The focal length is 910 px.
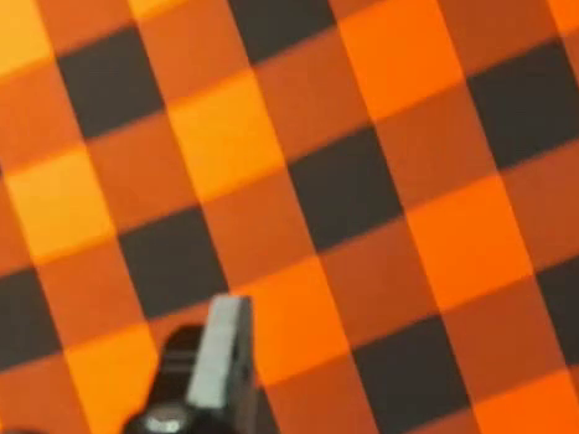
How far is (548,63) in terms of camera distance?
36.5 centimetres

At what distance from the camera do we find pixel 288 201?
39.2 centimetres

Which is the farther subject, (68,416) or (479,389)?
(68,416)

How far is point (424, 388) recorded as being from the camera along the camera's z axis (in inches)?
15.01

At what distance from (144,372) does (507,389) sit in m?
0.160

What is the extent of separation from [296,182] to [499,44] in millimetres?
102

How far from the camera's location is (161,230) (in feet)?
1.333

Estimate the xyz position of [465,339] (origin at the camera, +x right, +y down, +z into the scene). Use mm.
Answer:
(74, 51, 376)

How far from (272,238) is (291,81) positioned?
0.068 meters

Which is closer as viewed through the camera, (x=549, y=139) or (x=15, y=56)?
(x=549, y=139)

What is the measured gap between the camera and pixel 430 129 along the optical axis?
0.377 metres

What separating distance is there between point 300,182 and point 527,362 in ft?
0.398

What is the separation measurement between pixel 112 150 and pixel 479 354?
184 millimetres

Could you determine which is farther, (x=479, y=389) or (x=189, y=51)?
(x=189, y=51)

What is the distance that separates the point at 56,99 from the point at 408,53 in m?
0.160

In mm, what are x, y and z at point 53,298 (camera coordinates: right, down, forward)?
(-107, 37, 419)

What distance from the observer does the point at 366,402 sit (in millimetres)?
387

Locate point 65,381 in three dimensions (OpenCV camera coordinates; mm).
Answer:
(-102, 75, 419)

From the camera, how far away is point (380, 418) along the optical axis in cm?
38.5

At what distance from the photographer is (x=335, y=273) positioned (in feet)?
1.274

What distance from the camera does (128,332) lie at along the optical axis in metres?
0.411
